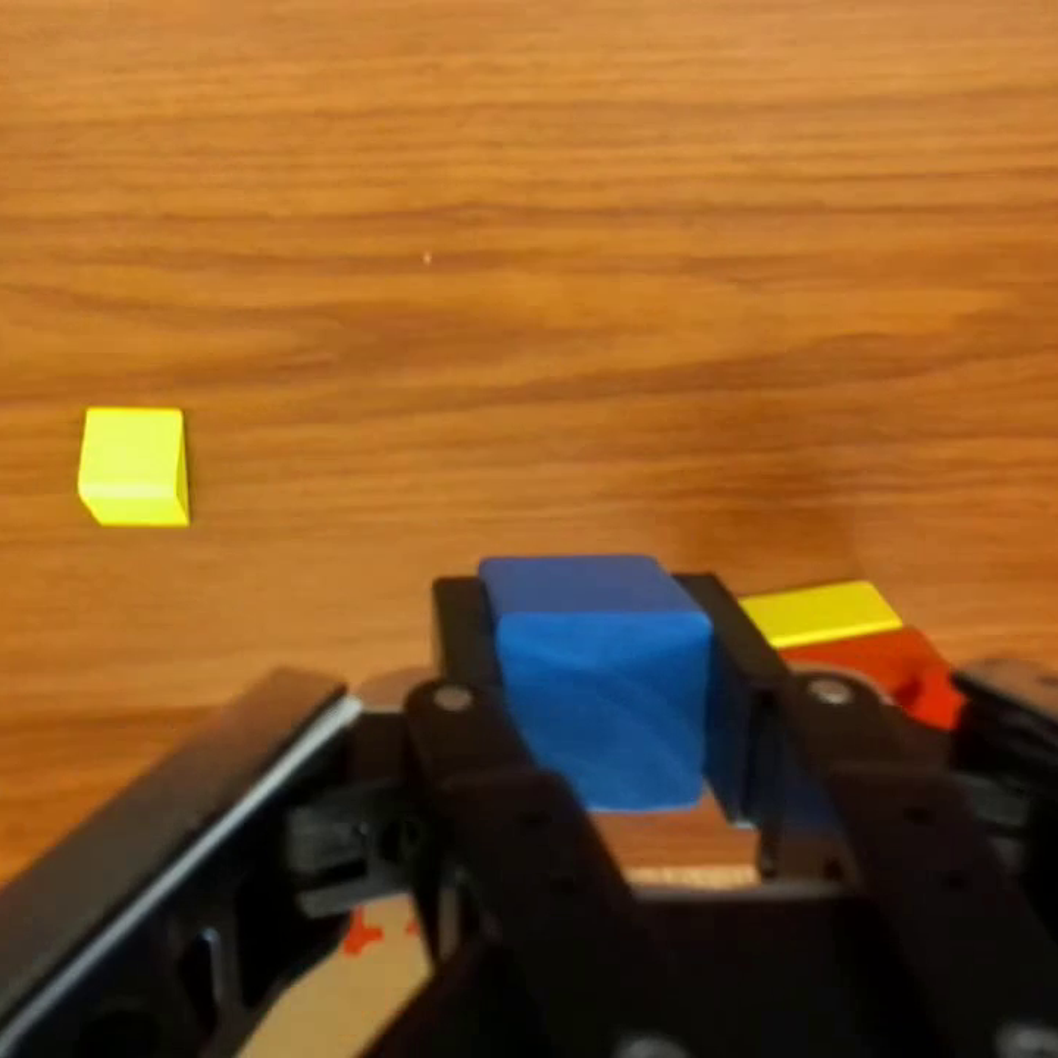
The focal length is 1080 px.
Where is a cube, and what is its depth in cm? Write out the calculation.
Location: (600, 706)
Endpoints: (595, 556), (603, 811)
Span in the image = √((603 − 595)² + (811 − 556)²) = 255 px
True span ≈ 4.0 cm
Distance = focal length × true span / span in the image = 1080 × 4.0 / 255 = 16.9 cm
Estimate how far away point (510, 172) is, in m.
0.303
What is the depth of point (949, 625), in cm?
36.9
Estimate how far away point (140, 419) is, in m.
0.335
